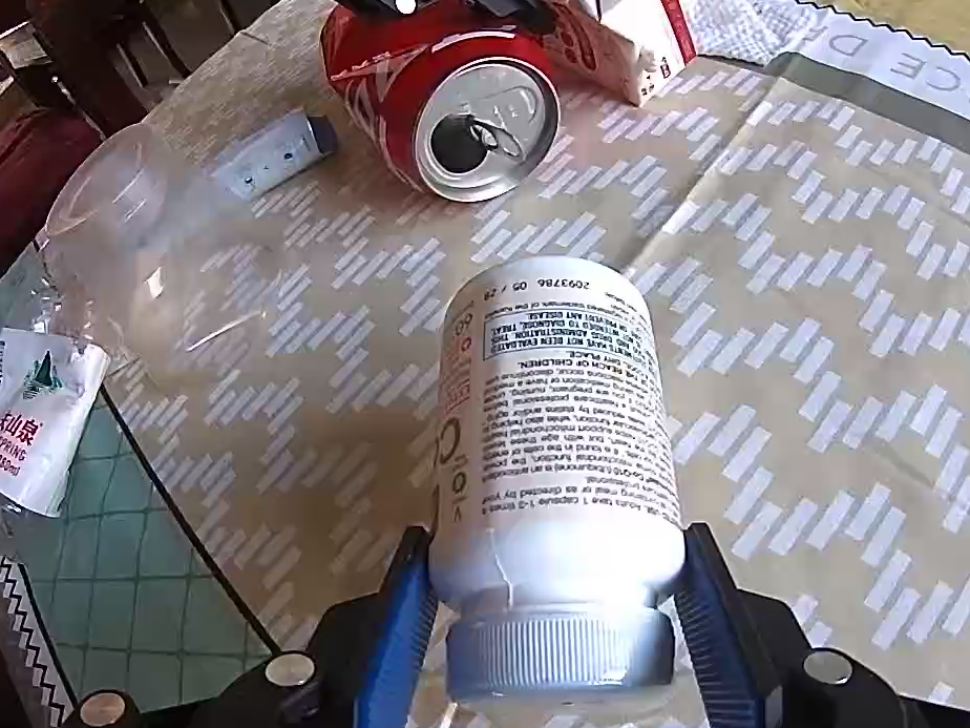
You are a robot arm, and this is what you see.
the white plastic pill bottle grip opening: 0.04 m.
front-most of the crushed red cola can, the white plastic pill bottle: The white plastic pill bottle.
